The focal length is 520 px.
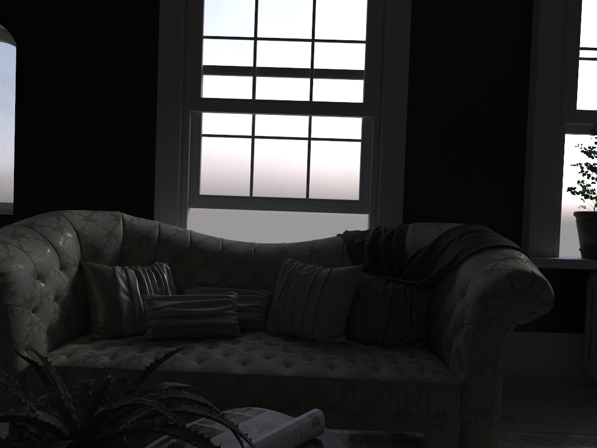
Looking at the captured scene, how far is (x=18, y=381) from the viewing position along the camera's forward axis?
237 cm

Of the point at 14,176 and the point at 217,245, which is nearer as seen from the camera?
the point at 217,245

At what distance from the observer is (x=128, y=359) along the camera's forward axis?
7.95ft

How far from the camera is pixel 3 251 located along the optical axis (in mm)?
2459

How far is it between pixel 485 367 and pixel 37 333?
210 centimetres

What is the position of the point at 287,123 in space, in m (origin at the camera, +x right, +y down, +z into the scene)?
(-0.08, -0.84, 3.91)

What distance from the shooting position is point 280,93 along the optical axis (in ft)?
12.6

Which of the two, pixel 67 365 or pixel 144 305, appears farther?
pixel 144 305

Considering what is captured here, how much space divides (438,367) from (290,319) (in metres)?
0.86

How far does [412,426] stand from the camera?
2.31 meters

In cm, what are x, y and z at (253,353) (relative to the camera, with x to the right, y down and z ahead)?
(-22, 59, 258)

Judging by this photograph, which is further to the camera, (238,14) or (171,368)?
(238,14)

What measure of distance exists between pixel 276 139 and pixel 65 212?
159 centimetres

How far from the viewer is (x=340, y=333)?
288 cm

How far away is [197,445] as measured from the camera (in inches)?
26.8

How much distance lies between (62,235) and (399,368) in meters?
1.95

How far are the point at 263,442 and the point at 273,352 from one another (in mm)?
1641

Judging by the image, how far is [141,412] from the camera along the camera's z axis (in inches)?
92.6

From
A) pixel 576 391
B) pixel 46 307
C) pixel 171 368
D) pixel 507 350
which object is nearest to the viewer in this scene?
pixel 171 368

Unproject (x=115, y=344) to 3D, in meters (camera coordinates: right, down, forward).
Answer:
(-0.94, 0.57, 2.66)

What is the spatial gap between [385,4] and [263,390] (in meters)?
2.92

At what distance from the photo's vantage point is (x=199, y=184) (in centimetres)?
391

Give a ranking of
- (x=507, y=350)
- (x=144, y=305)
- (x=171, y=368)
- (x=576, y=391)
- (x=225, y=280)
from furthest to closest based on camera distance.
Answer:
(x=507, y=350) → (x=576, y=391) → (x=225, y=280) → (x=144, y=305) → (x=171, y=368)
